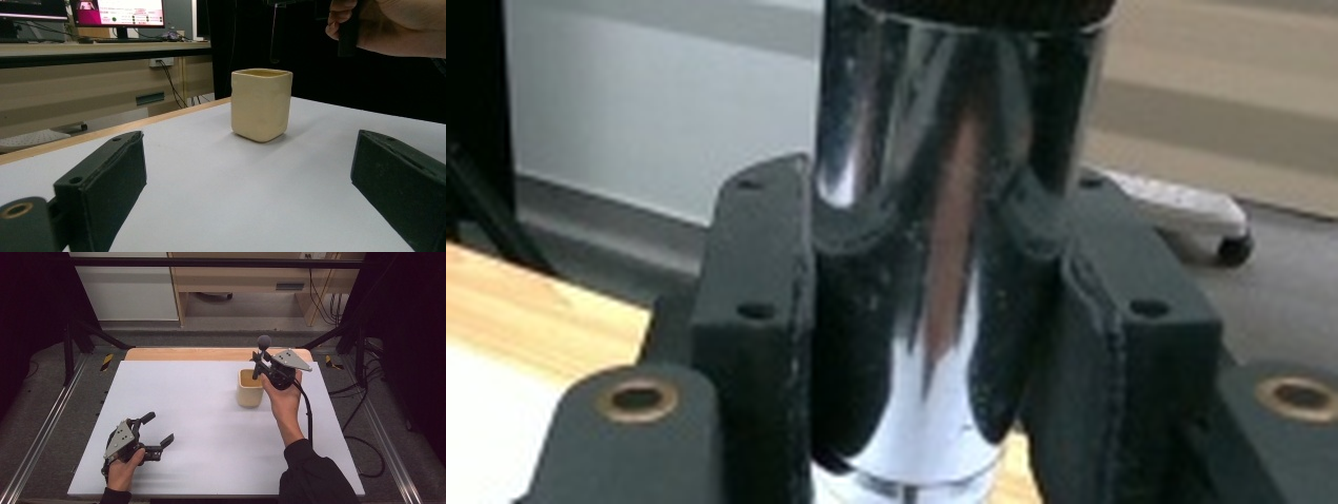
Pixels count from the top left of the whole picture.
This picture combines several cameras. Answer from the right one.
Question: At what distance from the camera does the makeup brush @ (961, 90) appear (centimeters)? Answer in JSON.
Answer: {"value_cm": 7.3}

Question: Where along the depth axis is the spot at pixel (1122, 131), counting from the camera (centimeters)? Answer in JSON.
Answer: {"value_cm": 139.5}

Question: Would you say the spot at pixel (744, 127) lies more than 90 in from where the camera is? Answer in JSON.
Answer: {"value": false}

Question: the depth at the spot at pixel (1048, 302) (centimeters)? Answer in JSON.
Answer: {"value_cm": 8.9}

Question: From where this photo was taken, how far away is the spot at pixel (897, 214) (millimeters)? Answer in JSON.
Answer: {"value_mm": 80}

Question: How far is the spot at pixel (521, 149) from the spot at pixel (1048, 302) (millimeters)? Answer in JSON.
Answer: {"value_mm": 1927}

